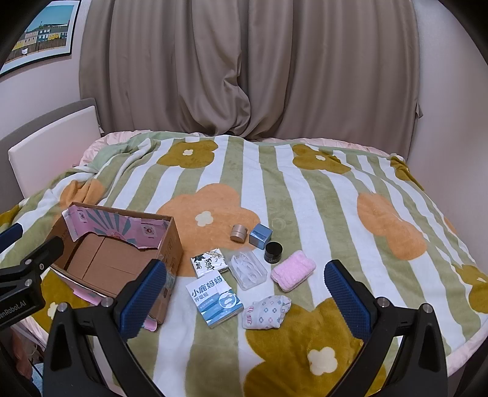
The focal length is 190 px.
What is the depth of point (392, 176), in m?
0.674
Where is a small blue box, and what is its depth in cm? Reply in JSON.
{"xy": [260, 236], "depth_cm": 39.0}
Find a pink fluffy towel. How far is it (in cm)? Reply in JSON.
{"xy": [297, 267], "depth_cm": 32.3}
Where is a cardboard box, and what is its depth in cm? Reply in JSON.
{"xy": [102, 264], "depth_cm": 32.5}
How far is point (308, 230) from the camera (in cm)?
42.8
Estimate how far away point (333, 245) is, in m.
0.397
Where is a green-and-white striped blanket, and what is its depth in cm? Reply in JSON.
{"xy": [354, 207], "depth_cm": 45.3}
